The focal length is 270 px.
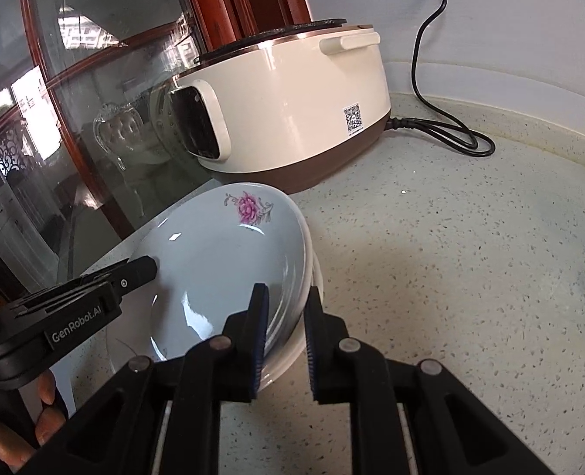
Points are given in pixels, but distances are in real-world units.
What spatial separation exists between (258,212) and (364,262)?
0.082 metres

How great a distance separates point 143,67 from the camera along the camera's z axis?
1.121ft

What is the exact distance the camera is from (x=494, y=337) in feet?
0.370

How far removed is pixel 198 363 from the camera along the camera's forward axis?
2.67 inches

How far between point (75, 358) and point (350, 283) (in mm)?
258

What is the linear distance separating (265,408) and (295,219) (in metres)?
0.105

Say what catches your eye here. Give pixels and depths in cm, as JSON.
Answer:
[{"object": "stacked plates", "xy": [221, 277], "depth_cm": 16.8}]

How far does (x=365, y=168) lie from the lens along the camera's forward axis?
280mm

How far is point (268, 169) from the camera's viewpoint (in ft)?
0.789

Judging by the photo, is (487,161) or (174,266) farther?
(487,161)

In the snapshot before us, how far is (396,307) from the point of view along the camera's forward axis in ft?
0.496

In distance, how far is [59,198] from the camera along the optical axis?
334 mm

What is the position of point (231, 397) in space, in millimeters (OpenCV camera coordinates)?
(-17, 46, 66)

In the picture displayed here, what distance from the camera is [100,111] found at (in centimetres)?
32.6

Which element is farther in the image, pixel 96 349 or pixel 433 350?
pixel 96 349

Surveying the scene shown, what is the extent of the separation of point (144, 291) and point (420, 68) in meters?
0.434

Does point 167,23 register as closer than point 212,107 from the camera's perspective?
No

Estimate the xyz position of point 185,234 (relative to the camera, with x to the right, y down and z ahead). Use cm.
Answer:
(-8.0, -0.2, 18.9)
